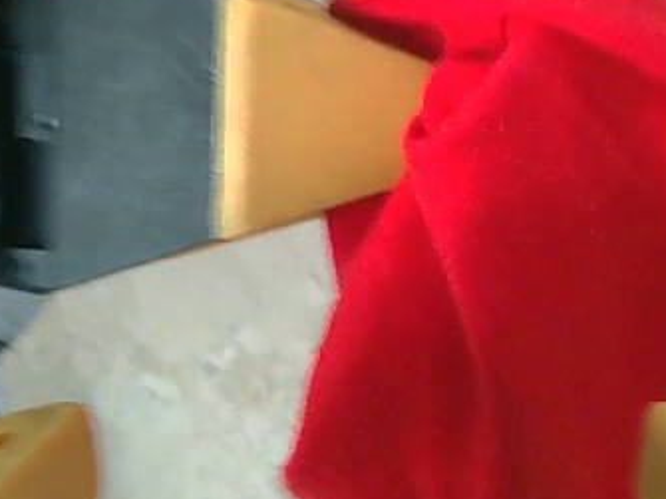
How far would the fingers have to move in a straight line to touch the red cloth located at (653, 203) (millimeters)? 57 millimeters
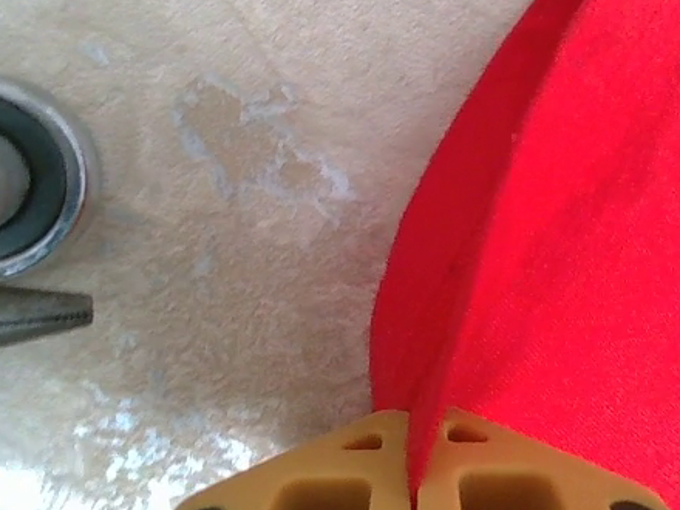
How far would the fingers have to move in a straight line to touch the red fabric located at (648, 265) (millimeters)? 58 millimeters
